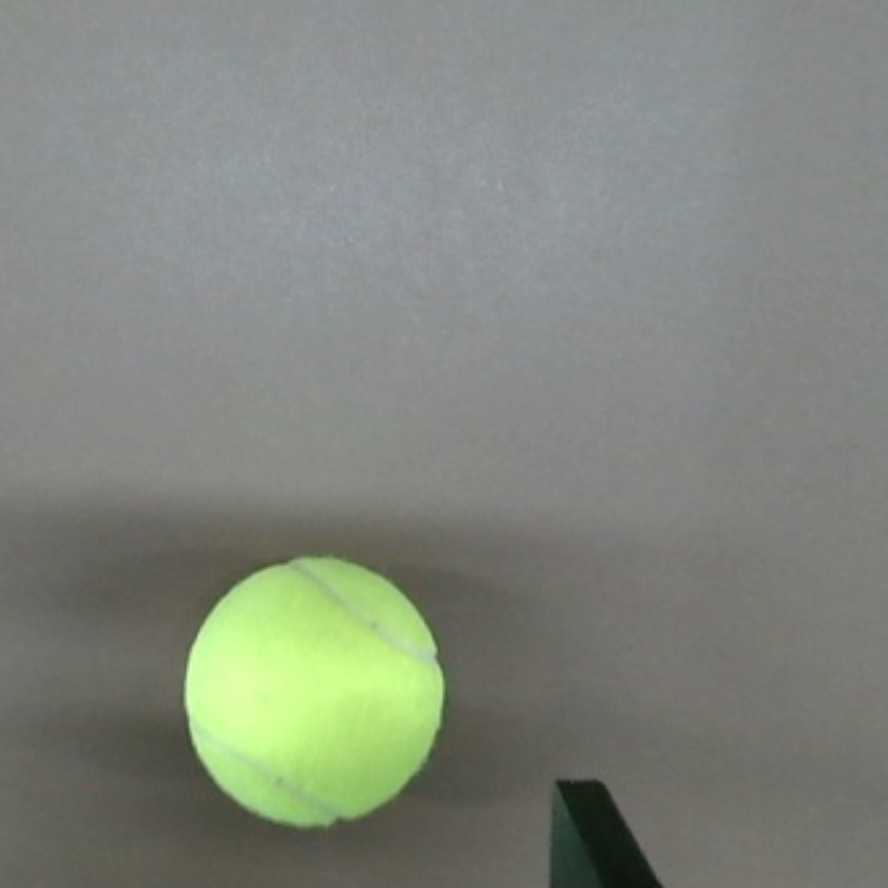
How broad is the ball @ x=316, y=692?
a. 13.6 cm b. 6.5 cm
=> b
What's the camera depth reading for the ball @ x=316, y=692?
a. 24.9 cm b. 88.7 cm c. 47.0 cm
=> a
